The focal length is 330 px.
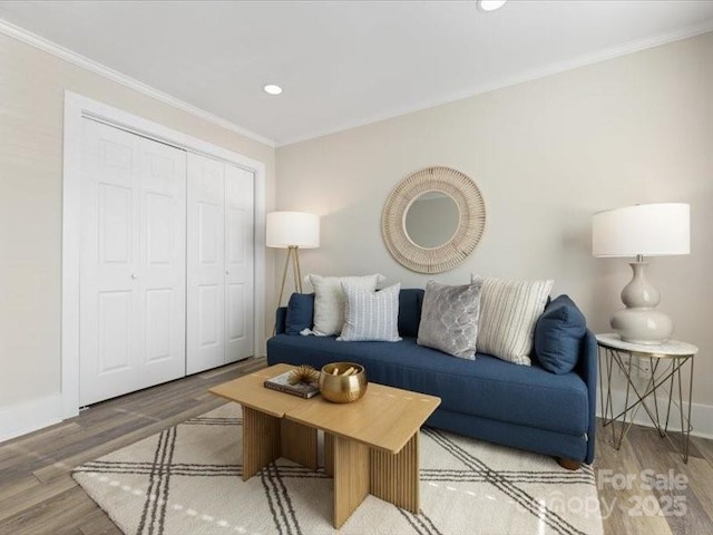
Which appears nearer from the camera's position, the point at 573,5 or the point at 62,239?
the point at 573,5

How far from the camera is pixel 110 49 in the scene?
216 cm

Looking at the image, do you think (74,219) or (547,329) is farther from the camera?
(74,219)

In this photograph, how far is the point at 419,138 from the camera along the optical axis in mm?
2895

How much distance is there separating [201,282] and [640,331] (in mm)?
3254

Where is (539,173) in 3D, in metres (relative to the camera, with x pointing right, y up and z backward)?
(1.33, 0.68, -2.43)

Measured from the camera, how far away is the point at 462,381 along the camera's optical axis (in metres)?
1.82

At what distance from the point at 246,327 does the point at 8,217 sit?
2038 mm

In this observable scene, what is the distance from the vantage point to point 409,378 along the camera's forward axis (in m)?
1.97

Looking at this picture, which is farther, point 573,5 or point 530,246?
point 530,246

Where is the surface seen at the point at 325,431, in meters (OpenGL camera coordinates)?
(-0.11, -0.60, -1.22)

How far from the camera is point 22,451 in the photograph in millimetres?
1811

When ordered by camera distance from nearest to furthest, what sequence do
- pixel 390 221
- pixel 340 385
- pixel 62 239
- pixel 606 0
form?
1. pixel 340 385
2. pixel 606 0
3. pixel 62 239
4. pixel 390 221

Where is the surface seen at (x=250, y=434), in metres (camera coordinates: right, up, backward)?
(-0.50, -0.79, -1.58)

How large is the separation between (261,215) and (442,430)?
271 cm

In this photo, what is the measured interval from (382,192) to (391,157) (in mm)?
316

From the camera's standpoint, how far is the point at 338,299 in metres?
2.65

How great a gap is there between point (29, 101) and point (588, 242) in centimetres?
369

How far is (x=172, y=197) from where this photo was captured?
2.84 m

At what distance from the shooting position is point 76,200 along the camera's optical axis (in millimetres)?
2246

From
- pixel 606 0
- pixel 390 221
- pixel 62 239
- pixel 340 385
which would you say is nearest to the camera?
pixel 340 385

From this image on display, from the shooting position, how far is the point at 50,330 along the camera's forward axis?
84.5 inches

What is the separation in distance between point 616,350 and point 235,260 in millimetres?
3135
